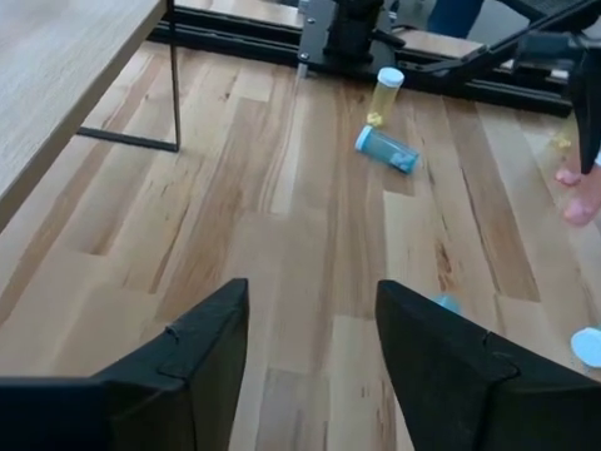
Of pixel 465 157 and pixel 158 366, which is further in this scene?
pixel 465 157

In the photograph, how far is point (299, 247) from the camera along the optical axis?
1.118 feet

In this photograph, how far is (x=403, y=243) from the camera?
1.191 ft

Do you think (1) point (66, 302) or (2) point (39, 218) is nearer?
(1) point (66, 302)

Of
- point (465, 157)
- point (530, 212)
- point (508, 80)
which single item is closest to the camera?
point (530, 212)

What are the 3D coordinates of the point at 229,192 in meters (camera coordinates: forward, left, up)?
(0.368, 0.065, 0.030)

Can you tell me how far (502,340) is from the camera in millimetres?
74

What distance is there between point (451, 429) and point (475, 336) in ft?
0.06

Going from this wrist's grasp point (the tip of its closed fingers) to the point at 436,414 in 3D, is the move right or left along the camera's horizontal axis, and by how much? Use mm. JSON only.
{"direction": "right", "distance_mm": 20}

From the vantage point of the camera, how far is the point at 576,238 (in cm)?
40.3

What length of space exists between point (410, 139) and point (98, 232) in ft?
1.10

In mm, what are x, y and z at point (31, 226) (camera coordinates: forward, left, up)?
(311, 213, 0)

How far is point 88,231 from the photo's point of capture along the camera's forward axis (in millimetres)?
316

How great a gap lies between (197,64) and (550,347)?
47.0cm

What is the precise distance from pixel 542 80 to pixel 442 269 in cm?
38.0

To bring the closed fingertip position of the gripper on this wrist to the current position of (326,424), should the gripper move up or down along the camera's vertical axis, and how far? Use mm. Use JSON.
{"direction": "down", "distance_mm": 105}

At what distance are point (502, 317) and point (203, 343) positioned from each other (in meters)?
0.32

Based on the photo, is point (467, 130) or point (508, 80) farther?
point (508, 80)

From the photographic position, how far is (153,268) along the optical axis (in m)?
0.30

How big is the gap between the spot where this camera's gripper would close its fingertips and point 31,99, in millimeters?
175

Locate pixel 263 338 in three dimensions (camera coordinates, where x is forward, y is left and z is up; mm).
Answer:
(284, 26, -80)

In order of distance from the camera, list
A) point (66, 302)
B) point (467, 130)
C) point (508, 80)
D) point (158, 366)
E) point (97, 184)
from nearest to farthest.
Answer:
point (158, 366) < point (66, 302) < point (97, 184) < point (467, 130) < point (508, 80)

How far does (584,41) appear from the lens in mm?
341

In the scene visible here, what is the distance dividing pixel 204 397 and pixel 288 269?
0.26 metres

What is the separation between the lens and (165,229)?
0.33m

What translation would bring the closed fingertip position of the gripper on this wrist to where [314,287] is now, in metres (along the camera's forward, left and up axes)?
(0.209, -0.005, -0.028)

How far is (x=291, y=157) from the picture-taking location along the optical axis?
413 mm
